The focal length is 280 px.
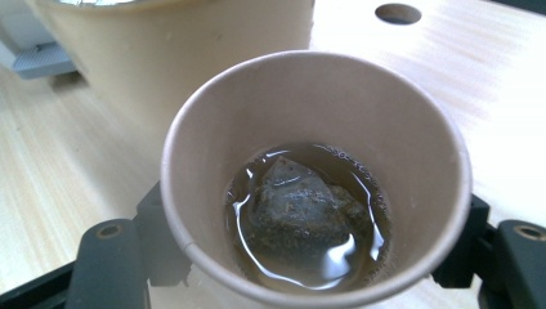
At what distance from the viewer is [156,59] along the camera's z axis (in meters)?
0.11

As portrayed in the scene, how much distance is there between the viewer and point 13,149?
0.745ft

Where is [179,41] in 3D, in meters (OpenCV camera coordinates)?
(-0.034, -0.041, 0.103)

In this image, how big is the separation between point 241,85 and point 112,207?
150 millimetres

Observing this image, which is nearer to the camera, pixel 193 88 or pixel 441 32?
pixel 193 88

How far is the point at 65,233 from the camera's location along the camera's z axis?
0.18 meters

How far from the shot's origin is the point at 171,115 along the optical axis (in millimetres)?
138

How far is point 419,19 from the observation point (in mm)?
302

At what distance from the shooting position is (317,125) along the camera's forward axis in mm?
120

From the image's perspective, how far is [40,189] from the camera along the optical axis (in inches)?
7.93

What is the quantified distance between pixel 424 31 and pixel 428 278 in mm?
249

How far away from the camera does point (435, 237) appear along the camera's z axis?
0.201 ft

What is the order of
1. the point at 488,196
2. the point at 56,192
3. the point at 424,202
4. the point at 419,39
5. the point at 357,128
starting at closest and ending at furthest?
1. the point at 424,202
2. the point at 357,128
3. the point at 488,196
4. the point at 56,192
5. the point at 419,39

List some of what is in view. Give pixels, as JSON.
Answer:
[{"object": "paper cup", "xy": [316, 174]}]

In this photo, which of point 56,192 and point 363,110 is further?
point 56,192

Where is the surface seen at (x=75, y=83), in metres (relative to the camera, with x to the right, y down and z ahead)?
(-0.195, -0.070, 0.275)

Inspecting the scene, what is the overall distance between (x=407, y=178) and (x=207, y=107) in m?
0.07

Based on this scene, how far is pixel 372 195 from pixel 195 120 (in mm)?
71
